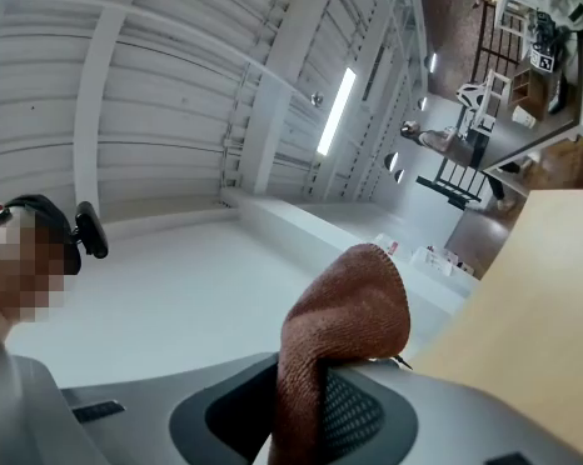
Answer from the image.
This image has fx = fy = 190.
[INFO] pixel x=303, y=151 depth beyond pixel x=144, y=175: 5.8 feet
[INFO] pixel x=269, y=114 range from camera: 6.5 feet
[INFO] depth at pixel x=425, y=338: 3.6 feet
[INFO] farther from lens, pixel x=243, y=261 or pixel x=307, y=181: pixel x=307, y=181
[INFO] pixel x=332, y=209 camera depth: 13.3 feet
